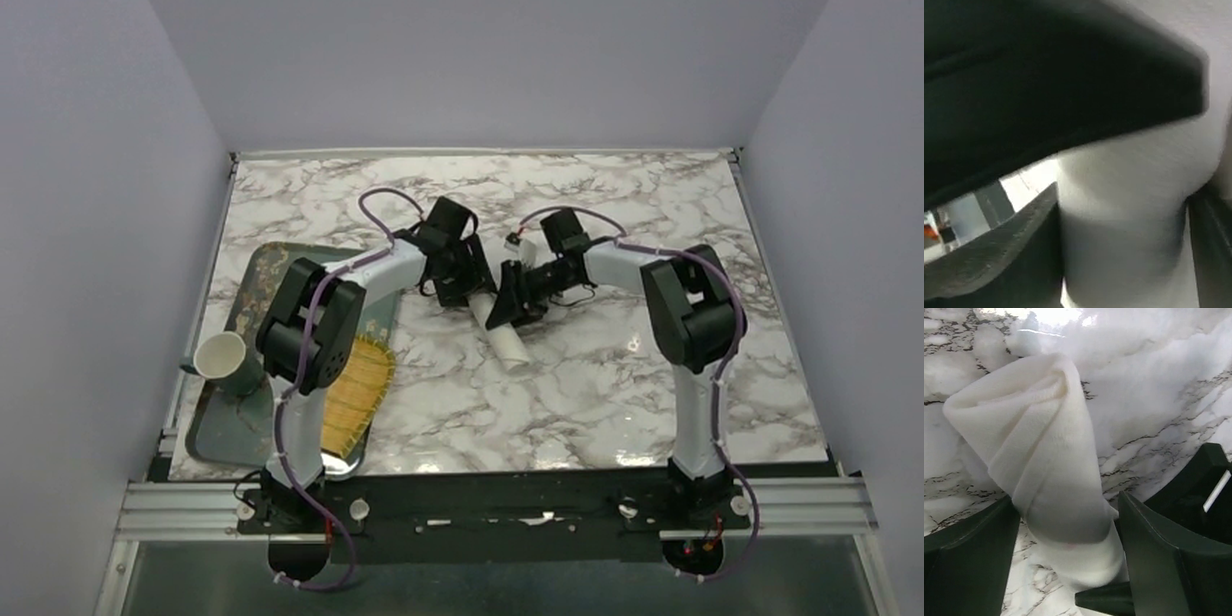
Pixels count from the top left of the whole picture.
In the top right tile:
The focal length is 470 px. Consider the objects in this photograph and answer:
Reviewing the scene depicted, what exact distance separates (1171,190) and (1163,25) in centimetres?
3.9

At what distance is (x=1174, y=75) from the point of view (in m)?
0.07

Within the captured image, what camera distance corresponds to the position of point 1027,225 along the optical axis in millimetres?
108

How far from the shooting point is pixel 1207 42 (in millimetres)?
93

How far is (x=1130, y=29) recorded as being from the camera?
0.225 feet

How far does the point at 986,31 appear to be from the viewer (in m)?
0.07

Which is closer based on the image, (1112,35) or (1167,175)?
(1112,35)

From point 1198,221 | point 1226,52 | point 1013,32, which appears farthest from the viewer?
point 1198,221

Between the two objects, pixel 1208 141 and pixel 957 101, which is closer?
pixel 957 101

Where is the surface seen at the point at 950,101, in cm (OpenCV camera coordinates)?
(-1.9, -0.8, 7.3)

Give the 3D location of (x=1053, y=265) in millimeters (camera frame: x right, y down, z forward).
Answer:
(-6, 29, 123)

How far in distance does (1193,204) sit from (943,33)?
0.08 metres

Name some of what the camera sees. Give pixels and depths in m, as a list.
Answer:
- narrow waist [1125,251]: 0.120 m

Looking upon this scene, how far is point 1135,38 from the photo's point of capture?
68mm

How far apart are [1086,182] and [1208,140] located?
0.099 feet

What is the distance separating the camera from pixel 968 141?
0.08 m

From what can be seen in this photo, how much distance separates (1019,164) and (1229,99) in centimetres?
4.9

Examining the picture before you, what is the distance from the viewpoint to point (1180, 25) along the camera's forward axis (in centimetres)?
9.1
